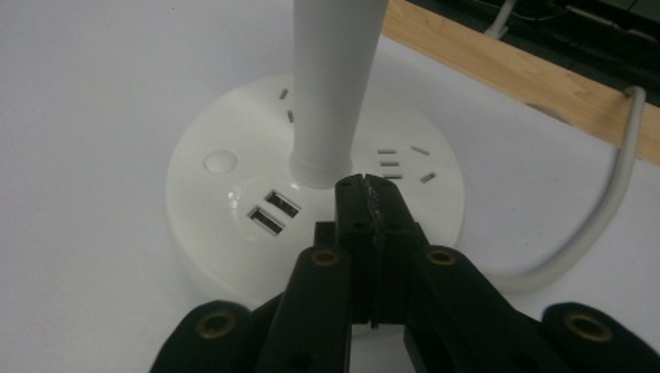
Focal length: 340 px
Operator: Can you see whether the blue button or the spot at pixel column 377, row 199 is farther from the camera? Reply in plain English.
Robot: I can't see the blue button here.
